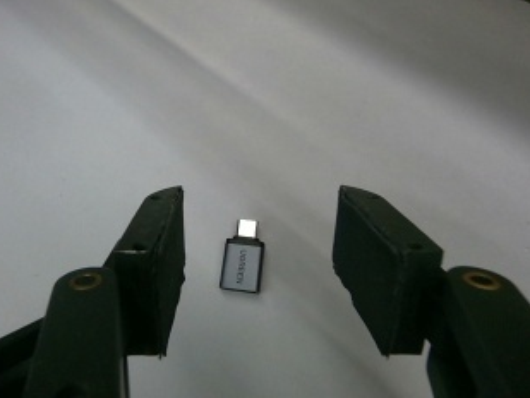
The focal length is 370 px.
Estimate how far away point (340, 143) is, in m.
0.15
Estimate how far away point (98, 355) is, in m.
0.05
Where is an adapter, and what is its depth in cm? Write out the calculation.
Position in the image: (244, 246)
Edge pixels: (239, 291), (246, 219)
Size in pixels = √((246 − 239)² + (291 − 219)²) = 72 px
Real size ≈ 2.6 cm
Distance = focal length × real size ÷ size in pixels = 370 × 2.6 ÷ 72 = 13.4 cm
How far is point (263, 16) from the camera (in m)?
0.18
